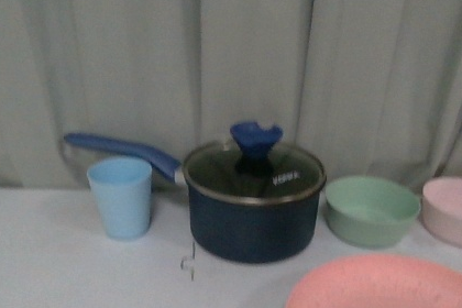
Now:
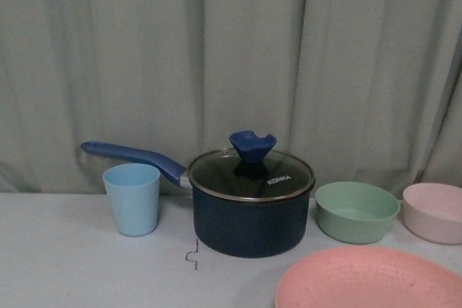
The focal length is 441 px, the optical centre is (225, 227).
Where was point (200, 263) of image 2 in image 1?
[197, 272]
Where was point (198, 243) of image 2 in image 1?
[195, 247]
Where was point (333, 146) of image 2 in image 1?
[346, 138]
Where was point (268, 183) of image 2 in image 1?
[274, 181]
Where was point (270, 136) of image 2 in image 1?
[275, 128]
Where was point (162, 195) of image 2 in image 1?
[155, 191]
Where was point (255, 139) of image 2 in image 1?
[259, 131]
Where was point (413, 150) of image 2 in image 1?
[434, 141]
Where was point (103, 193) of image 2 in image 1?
[89, 190]
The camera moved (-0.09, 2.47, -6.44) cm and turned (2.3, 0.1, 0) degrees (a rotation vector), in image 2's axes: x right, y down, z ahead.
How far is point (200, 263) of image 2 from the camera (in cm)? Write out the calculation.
In image 1: (197, 272)
Lens distortion: small
Corrected for the turn = (197, 272) rotated by (-2.3, -0.1, 0) degrees = (196, 290)
Disparity in y = 290 - 263 = 27 px
Pixels from centre = 290 - 227 = 63 px
Depth = (focal length * move down - pixels from centre * move ahead) / disparity = (441 * 2.47 - 63 * (-6.44)) / 27 = (1089.27 - (-405.72)) / 27 = 1494.99 / 27 = 55.4 cm
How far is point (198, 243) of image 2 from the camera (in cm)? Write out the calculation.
In image 1: (195, 247)
Lens distortion: small
Corrected for the turn = (195, 247) rotated by (-2.3, -0.1, 0) degrees = (194, 265)
Disparity in y = 265 - 243 = 22 px
Pixels from centre = 265 - 227 = 38 px
Depth = (focal length * move down - pixels from centre * move ahead) / disparity = (441 * 2.47 - 38 * (-6.44)) / 22 = (1089.27 - (-244.72)) / 22 = 1333.99 / 22 = 60.6 cm
